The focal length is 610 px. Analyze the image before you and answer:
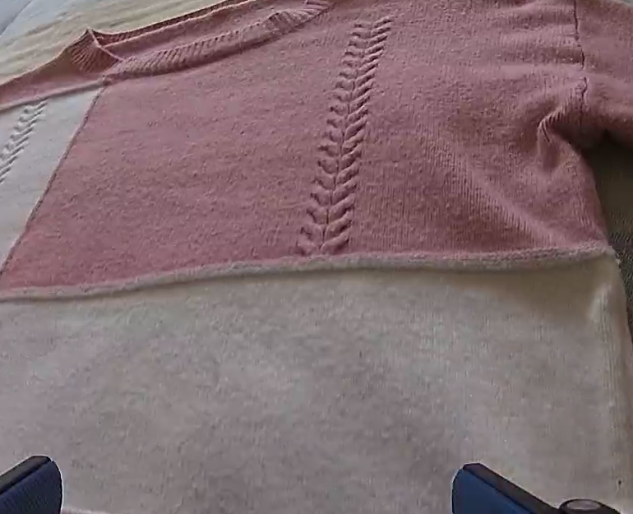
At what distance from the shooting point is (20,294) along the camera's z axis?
0.273m

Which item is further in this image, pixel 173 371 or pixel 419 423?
pixel 173 371

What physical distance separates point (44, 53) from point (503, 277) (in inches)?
18.65

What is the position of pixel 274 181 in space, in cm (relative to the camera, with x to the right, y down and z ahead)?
(-1.9, -3.4, 27.7)

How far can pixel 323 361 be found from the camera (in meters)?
0.206

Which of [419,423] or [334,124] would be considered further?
[334,124]

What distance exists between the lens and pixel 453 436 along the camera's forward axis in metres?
0.176

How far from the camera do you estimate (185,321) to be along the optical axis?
0.234m

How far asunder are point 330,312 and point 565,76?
0.152 metres

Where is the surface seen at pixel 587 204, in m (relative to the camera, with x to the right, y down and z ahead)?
(0.099, -0.021, 0.209)

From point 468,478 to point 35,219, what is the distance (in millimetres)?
278

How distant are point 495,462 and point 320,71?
0.237 meters

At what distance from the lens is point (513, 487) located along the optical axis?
0.115m

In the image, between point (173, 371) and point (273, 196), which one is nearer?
point (173, 371)

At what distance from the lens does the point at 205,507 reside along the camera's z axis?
0.589 ft

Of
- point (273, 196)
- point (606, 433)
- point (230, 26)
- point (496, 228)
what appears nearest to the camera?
point (606, 433)

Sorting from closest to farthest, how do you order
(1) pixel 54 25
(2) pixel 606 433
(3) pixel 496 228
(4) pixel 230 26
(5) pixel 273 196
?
(2) pixel 606 433 < (3) pixel 496 228 < (5) pixel 273 196 < (4) pixel 230 26 < (1) pixel 54 25

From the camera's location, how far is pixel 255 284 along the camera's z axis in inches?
9.33

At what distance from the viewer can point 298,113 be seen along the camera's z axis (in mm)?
312

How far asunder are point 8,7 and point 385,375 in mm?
744

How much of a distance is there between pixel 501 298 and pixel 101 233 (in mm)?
192

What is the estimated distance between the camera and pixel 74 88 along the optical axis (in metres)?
0.422

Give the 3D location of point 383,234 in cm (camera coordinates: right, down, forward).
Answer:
(2.6, -0.9, 23.6)
